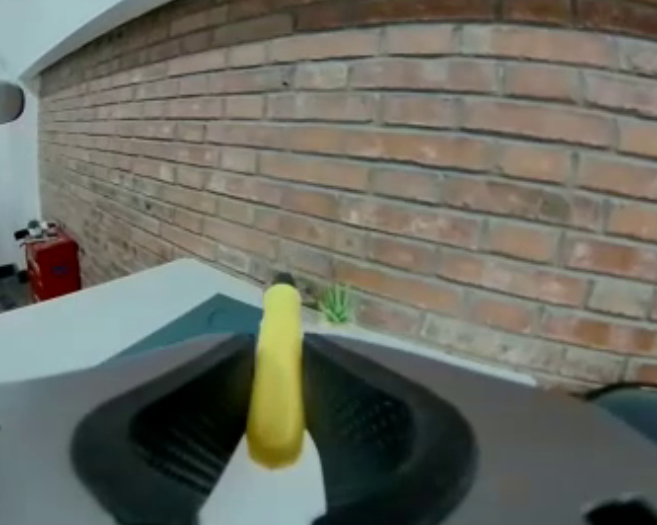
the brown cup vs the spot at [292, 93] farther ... not visible
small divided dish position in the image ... small divided dish not found
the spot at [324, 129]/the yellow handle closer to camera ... the yellow handle
